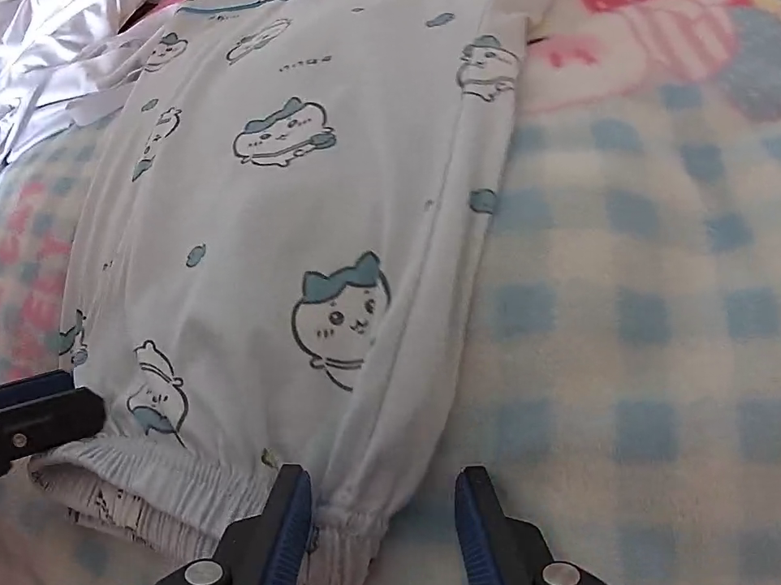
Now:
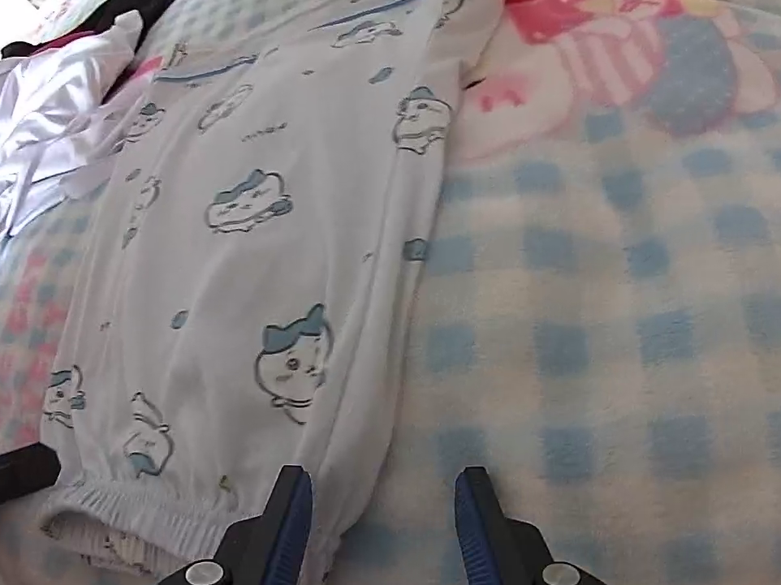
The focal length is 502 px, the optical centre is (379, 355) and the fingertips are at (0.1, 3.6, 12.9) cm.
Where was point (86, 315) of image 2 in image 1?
[91, 252]
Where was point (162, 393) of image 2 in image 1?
[174, 342]
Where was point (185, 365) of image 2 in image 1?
[204, 313]
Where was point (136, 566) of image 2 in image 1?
[128, 531]
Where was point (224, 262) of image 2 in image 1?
[255, 198]
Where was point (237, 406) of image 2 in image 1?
[267, 362]
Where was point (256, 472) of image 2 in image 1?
[290, 441]
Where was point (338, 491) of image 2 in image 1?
[386, 469]
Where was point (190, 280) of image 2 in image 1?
[214, 217]
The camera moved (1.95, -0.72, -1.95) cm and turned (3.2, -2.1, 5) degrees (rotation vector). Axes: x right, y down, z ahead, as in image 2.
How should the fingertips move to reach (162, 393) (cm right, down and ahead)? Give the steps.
Match in image 1: (174, 342)
Lens distortion: too large to triangulate
Depth: about 17.0 cm
Right of the camera: about -7.9 cm
Down from the camera: about 1.4 cm
Offset = (right, down, depth) - fingertips = (-7.9, 1.4, 17.0) - (0.1, 3.6, 12.9) = (-8.0, -2.2, 4.1) cm
Would the fingertips close on that exact spot? no
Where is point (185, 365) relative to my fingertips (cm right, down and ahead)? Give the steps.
Match in image 1: (204, 313)
Lens distortion: too large to triangulate
Depth: about 16.8 cm
Right of the camera: about -6.9 cm
Down from the camera: about 0.4 cm
Offset = (right, down, depth) - fingertips = (-6.9, 0.4, 16.8) - (0.1, 3.6, 12.9) = (-7.0, -3.2, 3.9) cm
Would the fingertips close on that exact spot? no
